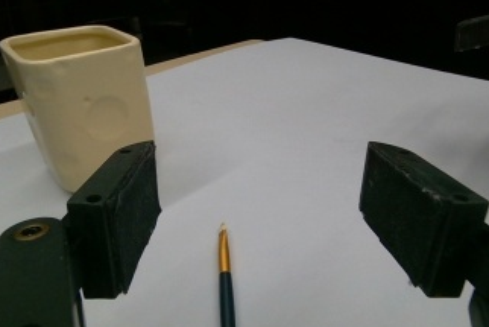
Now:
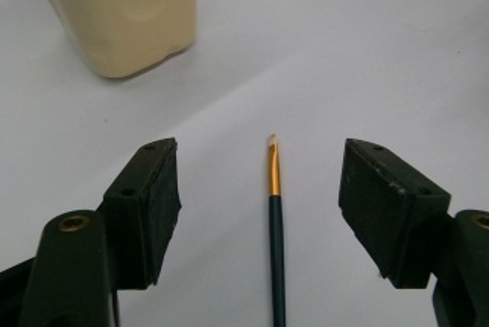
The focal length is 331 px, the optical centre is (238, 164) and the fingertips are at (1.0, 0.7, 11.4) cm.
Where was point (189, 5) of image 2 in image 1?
[146, 131]
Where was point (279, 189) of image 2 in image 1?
[228, 266]
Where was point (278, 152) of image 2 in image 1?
[227, 236]
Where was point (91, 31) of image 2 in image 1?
[63, 148]
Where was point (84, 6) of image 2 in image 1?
[57, 126]
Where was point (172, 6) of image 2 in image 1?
[131, 131]
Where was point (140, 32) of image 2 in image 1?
[104, 151]
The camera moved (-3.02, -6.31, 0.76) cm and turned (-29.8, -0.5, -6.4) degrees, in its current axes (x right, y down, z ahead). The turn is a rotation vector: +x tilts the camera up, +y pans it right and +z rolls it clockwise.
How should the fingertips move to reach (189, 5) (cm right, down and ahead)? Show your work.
In image 1: (146, 131)
Lens distortion: small
Corrected for the turn = (146, 131) rotated by (29.8, 0.5, 6.4) degrees = (145, -85)
Parallax in y = -85 - 5 = -90 px
Pixels from centre = -85 - 164 = -249 px
Depth = (focal length · move down - pixels from centre · move ahead) / parallax = (331 · (-6.31) - (-249) · 0.76) / (-90) = (-2088.61 - (-189.24)) / (-90) = -1899.37 / (-90) = 21.1 cm
Right of the camera = (x - centre x) · depth / focal length = (189 - 238) · 21.1 / 331 = -3.1 cm
Down from the camera = (y - centre y) · depth / focal length = (5 - 164) · 21.1 / 331 = -10.1 cm
Offset = (right, down, depth) - fingertips = (-3.1, -10.1, 21.1) - (1.0, 0.7, 11.4) = (-4.1, -10.8, 9.7) cm
Between the fingers? no
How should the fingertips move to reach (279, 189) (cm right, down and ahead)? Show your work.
In image 1: (228, 266)
Lens distortion: small
Corrected for the turn = (228, 266) rotated by (29.8, 0.5, 6.4) degrees = (230, 88)
Parallax in y = 88 - 189 = -101 px
Pixels from centre = 88 - 164 = -76 px
Depth = (focal length · move down - pixels from centre · move ahead) / parallax = (331 · (-6.31) - (-76) · 0.76) / (-101) = (-2088.61 - (-57.76)) / (-101) = -2030.85 / (-101) = 20.1 cm
Right of the camera = (x - centre x) · depth / focal length = (279 - 238) · 20.1 / 331 = 2.5 cm
Down from the camera = (y - centre y) · depth / focal length = (189 - 164) · 20.1 / 331 = 1.5 cm
Offset = (right, down, depth) - fingertips = (2.5, 1.5, 20.1) - (1.0, 0.7, 11.4) = (1.5, 0.8, 8.7) cm
Between the fingers? no
